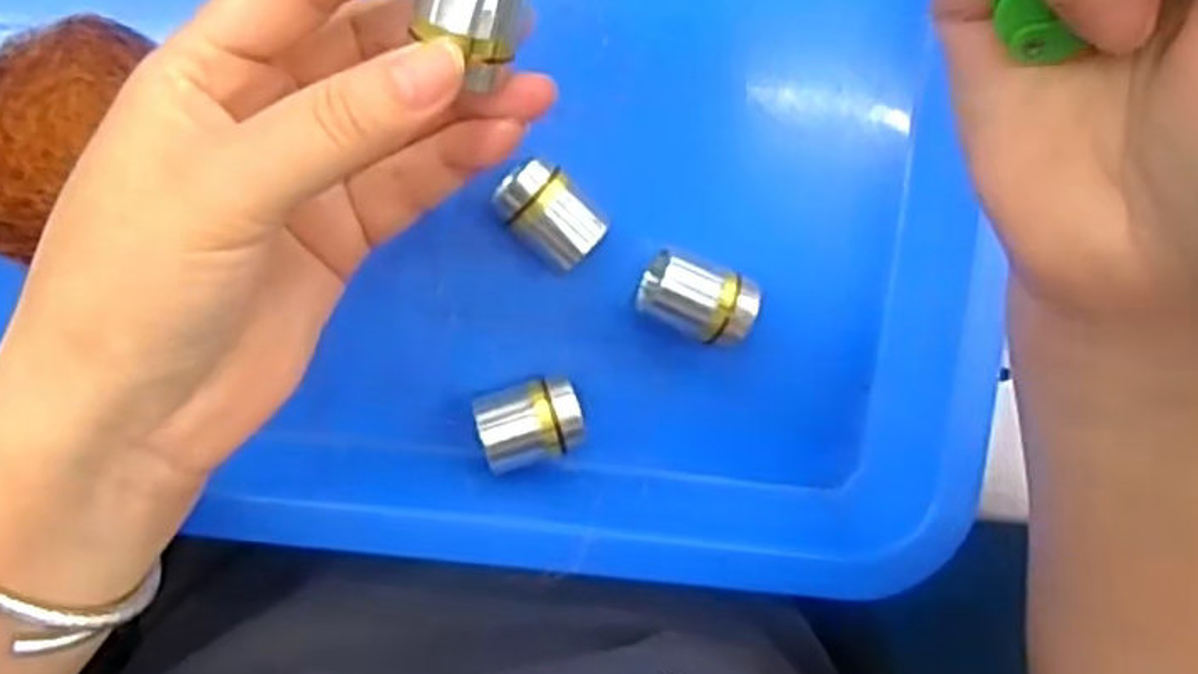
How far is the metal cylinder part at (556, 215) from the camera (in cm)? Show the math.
Edge pixels: (506, 173), (589, 256)
Actual size ≈ 3.4 cm
Size in pixels = √((589 - 506)² + (256 - 173)²) = 117 px
Focal length ≈ 1040 px
Depth = focal length · actual size / size in pixels = 1040 · 3.4 / 117 = 30.2 cm
